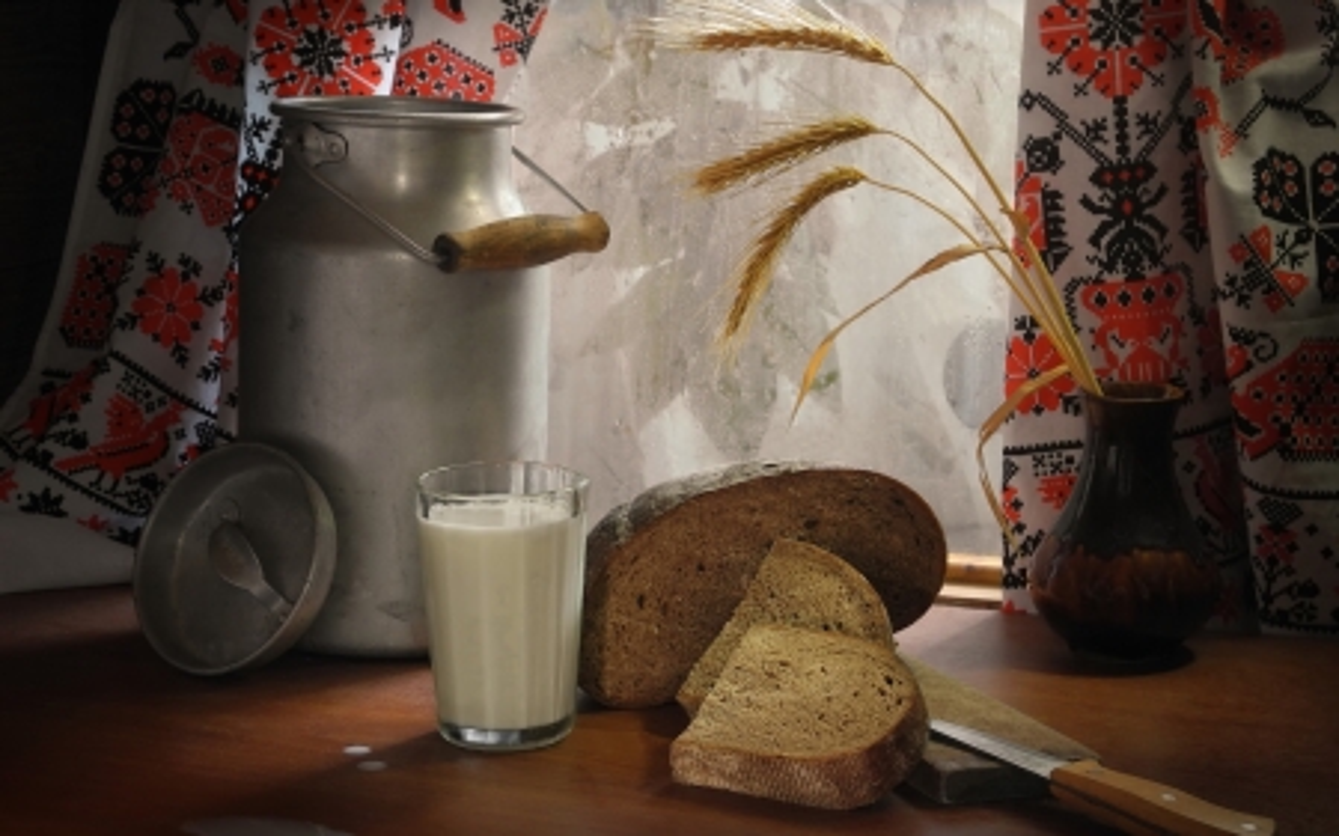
1. the depth at the glass of milk at (504, 599)? (Unit: centimetres) Tell me briefly.
It's 110 cm away.
2. Does the aluminum milk can fall at a range of less than 90 cm from the camera?
No
3. Estimate the distance that separates the dark ceramic vase at (1126, 539) and pixel (1239, 105). (Unit: centimetres) Tell me briefly.
Approximately 21 cm.
4. Based on this photo, what's the distance between the aluminum milk can at (394, 331) and pixel (1170, 153)? (Unit: centimetres) Tell me briefly.
Around 38 cm, point to point.
5. Less than 70 cm between the lens and pixel (379, 174)?
No
